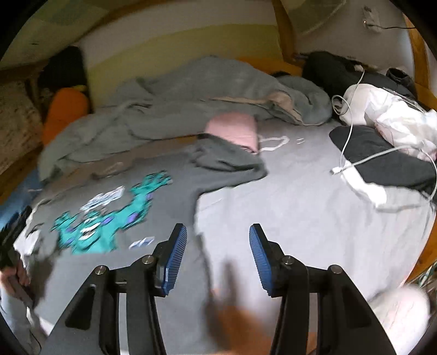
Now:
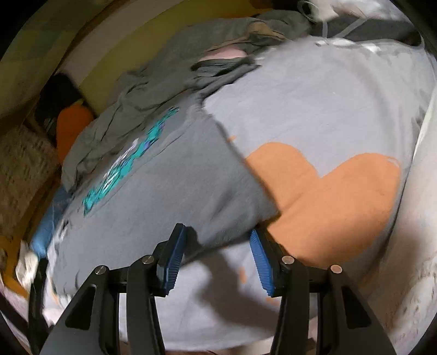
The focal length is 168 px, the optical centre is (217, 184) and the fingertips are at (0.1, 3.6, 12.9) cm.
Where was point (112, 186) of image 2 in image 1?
[91, 244]
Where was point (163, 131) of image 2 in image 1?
[150, 210]
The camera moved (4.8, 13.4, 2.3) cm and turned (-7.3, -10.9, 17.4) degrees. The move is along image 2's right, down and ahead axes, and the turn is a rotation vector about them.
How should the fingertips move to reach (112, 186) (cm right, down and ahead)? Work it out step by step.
Same point in image 1: (91, 244)
Lens distortion: too large to triangulate
Estimated depth: about 26.3 cm
Right of the camera: about -19.3 cm
Down from the camera: about 0.4 cm
Offset = (right, down, depth) - fingertips = (-19.3, 0.4, 26.3) - (0.1, 3.6, 12.9) = (-19.4, -3.2, 13.4) cm
Would closing now pinch that exact spot? no
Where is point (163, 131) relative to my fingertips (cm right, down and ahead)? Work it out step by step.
Same point in image 1: (150, 210)
Lens distortion: too large to triangulate
Estimated depth: about 28.2 cm
Right of the camera: about -9.9 cm
Down from the camera: about -9.5 cm
Offset = (right, down, depth) - fingertips = (-9.9, -9.5, 28.2) - (0.1, 3.6, 12.9) = (-10.0, -13.1, 15.3) cm
Would closing now pinch that exact spot? no
